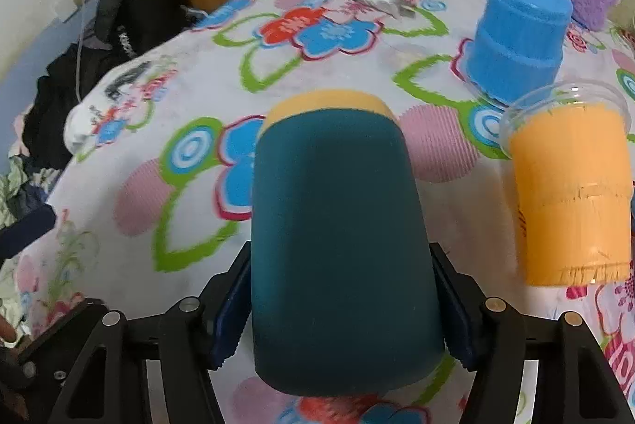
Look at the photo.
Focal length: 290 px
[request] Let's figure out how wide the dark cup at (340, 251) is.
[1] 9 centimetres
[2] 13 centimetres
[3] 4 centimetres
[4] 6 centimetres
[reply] [4]
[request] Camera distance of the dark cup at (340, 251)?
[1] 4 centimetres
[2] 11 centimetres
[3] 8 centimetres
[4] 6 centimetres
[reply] [3]
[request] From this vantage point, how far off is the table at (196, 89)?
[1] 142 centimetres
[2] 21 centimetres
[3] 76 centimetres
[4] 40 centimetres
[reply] [2]
